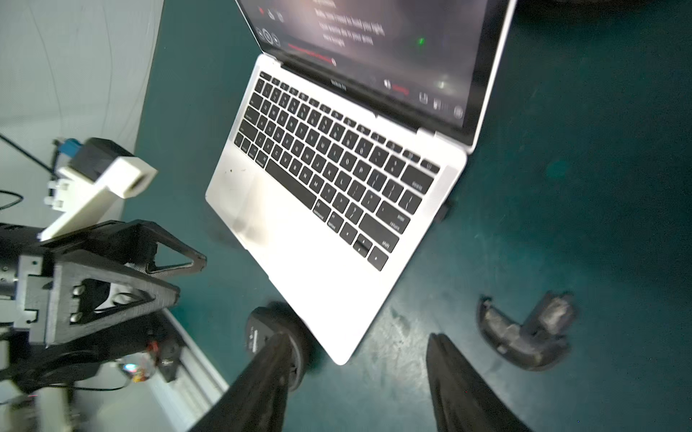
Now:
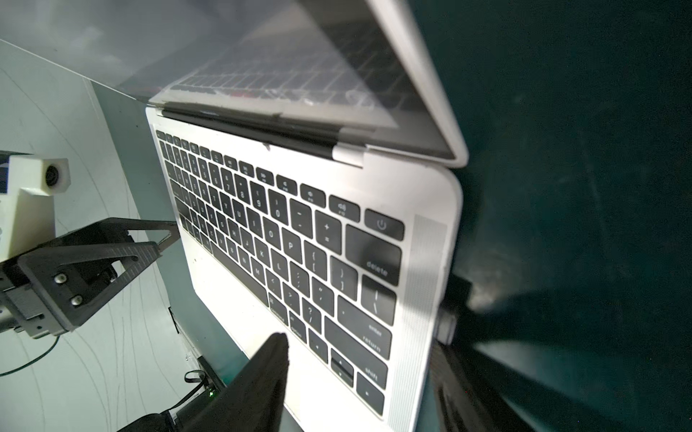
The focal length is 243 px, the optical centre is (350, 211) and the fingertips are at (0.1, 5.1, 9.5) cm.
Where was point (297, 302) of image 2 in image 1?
[345, 205]
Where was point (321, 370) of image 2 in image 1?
[344, 248]
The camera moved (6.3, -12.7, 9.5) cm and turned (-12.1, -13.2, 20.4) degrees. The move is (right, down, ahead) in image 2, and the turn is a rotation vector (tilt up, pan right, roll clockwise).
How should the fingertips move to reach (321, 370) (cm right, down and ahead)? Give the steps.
In image 1: (344, 248)
Lens distortion: small
Without the rotation = (344, 248) rotated by (12.1, 13.2, -20.4) degrees = (404, 187)
Shift in y = 187 - 370 = -183 px
Pixels from centre = 187 - 211 = -24 px
Depth = (focal length * move down - pixels from centre * move ahead) / shift = (243 * (-12.7) - (-24) * 9.5) / (-183) = (-3086.1 - (-228)) / (-183) = -2858.1 / (-183) = 15.6 cm
Right of the camera: about -1.9 cm
Down from the camera: about 9.5 cm
Offset = (right, down, depth) - fingertips = (-1.9, 9.5, 15.6) - (0.1, 5.1, 9.5) = (-2.0, 4.4, 6.1) cm
Between the fingers? no
